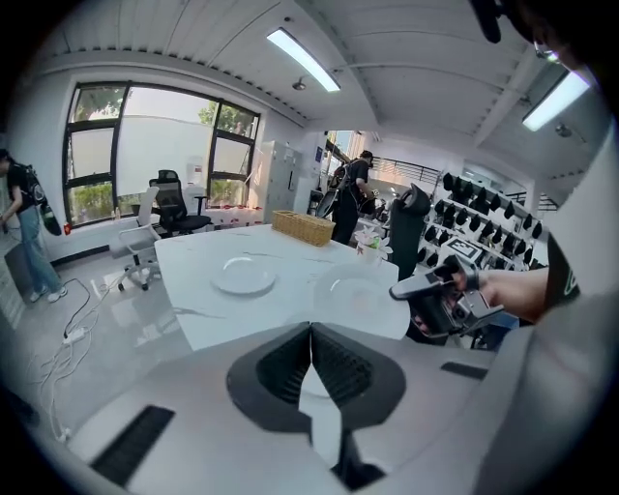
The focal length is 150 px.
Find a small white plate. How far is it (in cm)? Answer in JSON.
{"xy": [242, 276], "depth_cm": 33.8}
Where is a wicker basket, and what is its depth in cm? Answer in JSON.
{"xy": [314, 231], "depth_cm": 63.0}
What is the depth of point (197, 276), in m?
0.296
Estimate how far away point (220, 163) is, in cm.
247.6
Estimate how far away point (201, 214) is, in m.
2.046
